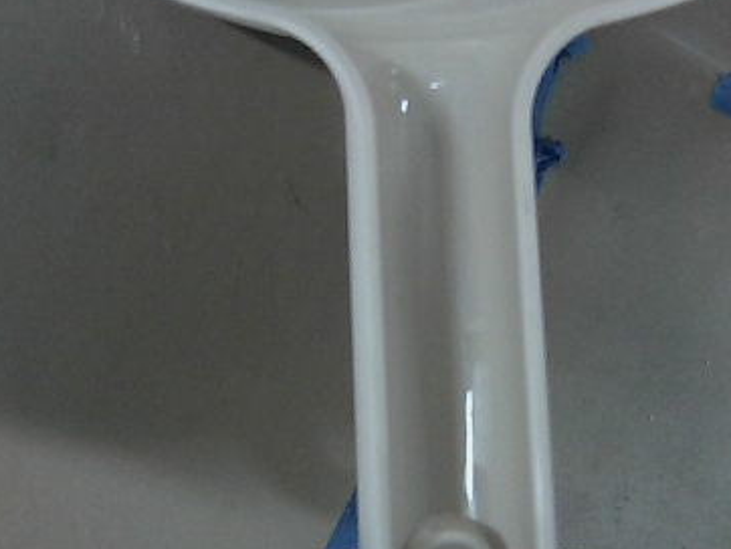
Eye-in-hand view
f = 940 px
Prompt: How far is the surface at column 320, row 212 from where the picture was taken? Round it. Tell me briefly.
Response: 9in.

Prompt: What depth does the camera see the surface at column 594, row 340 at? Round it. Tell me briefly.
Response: Approximately 9in.

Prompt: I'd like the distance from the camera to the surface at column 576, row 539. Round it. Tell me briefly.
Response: Around 9in.

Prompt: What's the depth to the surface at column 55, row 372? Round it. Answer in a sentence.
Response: I'd estimate 9in.

